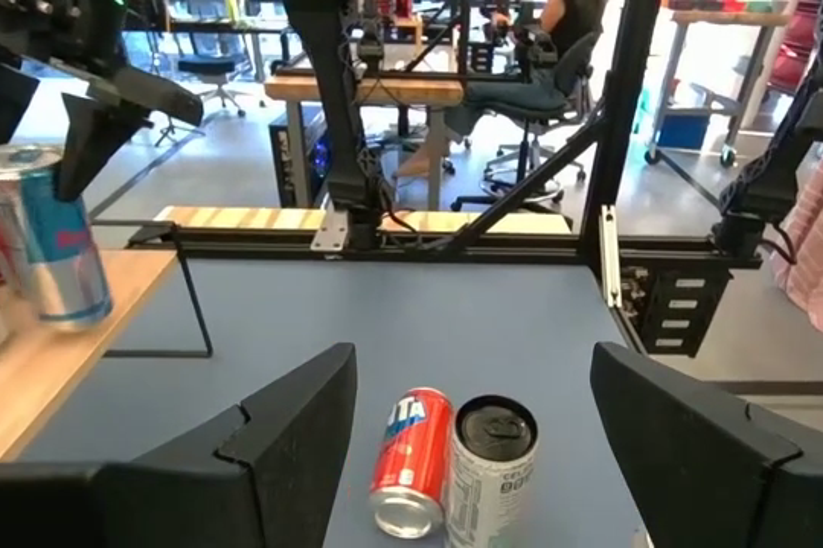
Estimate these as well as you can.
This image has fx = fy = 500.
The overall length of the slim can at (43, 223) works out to 13.7 cm.
